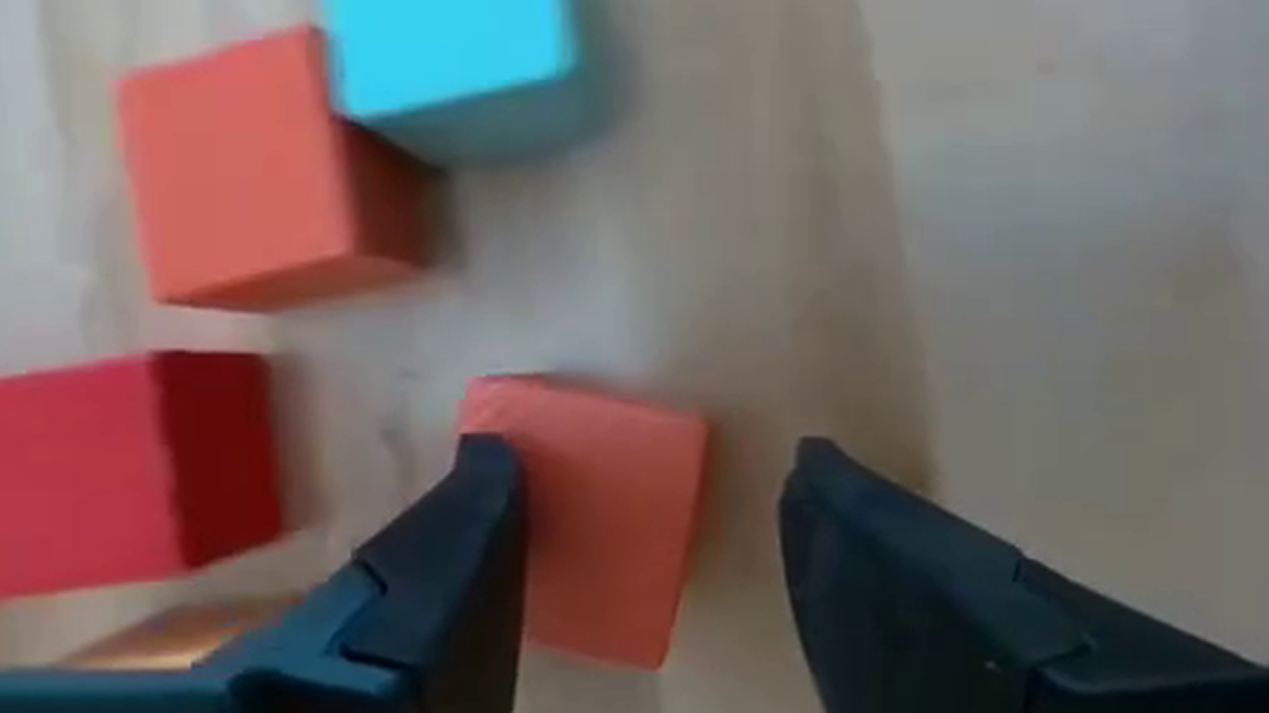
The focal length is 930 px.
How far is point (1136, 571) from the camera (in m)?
0.116
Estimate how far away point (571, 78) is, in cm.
9.8
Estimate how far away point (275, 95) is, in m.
0.102
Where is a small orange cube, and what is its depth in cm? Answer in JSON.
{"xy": [597, 506], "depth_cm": 10.5}
